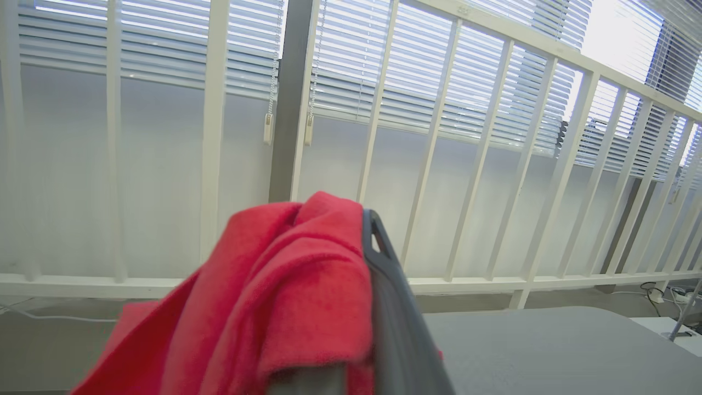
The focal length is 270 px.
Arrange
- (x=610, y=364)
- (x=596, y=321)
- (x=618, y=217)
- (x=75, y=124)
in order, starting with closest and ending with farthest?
(x=610, y=364) → (x=596, y=321) → (x=75, y=124) → (x=618, y=217)

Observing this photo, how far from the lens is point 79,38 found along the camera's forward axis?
54.9 cm

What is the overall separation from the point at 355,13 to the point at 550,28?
735 millimetres

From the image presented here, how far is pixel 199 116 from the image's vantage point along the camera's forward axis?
0.811 m

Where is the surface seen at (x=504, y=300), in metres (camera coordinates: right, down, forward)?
(0.672, 0.454, 1.153)

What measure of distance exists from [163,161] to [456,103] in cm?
94.3

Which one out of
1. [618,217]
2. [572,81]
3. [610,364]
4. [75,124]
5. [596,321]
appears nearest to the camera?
[610,364]

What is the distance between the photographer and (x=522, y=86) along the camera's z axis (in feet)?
2.911

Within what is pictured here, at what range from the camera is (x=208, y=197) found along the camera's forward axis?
0.663 metres

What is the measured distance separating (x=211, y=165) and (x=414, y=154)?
0.627 metres

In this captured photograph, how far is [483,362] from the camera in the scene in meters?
0.443

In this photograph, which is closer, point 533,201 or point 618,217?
point 533,201

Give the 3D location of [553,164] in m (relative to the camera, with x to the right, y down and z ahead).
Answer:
(0.785, -0.123, 1.019)

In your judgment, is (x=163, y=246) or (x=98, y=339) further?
(x=163, y=246)

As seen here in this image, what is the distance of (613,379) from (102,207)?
132.2cm

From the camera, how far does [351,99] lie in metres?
0.773

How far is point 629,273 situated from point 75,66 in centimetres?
229.6

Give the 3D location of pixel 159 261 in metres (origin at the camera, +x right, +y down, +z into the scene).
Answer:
(-0.651, 0.222, 0.905)

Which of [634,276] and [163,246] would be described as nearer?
[163,246]

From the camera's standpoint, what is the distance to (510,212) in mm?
964

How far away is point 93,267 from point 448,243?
48.70 inches

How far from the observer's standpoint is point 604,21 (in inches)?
38.29

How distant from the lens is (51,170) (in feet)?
2.479
